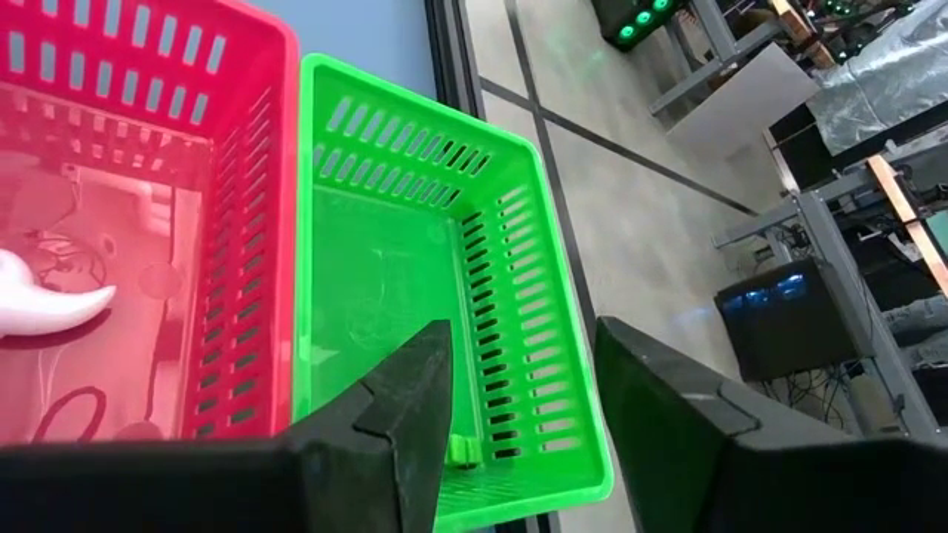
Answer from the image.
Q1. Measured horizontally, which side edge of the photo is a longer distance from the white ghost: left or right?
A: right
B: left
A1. A

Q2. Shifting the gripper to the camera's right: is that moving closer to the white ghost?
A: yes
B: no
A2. B

